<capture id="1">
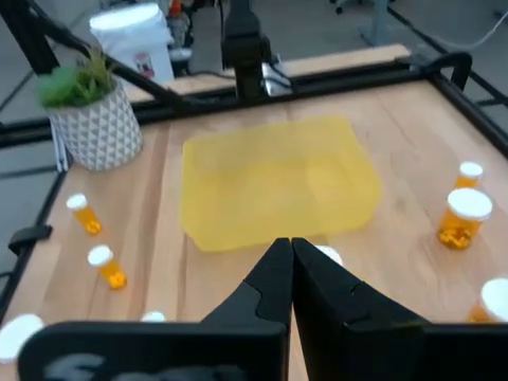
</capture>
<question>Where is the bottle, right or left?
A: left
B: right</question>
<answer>B</answer>
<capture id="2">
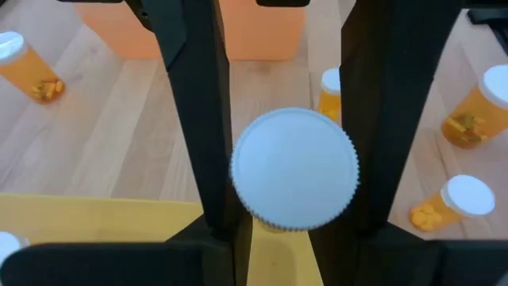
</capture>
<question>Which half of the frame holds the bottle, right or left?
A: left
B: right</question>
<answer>A</answer>
